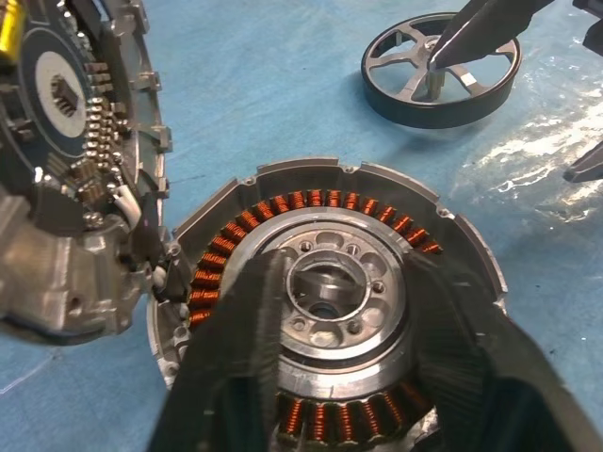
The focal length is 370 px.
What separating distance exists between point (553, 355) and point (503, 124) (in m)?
0.130

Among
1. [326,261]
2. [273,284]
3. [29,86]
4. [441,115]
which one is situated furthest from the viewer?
[441,115]

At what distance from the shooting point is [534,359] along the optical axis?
6.1 cm

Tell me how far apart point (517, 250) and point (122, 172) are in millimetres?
140

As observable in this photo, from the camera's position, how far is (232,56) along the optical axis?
0.239 meters

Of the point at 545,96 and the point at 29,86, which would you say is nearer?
the point at 29,86

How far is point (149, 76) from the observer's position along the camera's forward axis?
0.354 feet

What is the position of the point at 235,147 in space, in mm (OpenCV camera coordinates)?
(-34, -42, 187)

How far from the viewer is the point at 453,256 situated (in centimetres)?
12.3

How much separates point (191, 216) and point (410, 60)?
6.27 inches

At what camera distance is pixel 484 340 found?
6.4 cm

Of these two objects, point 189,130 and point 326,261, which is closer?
point 326,261

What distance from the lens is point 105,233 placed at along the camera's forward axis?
7.6 centimetres

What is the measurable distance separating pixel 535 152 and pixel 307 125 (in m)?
0.117

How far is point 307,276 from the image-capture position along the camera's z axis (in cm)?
11.7

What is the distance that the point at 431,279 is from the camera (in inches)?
3.48

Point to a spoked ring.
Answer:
(411, 112)

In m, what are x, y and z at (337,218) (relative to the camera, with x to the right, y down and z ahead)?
(0.012, -0.004, 0.127)
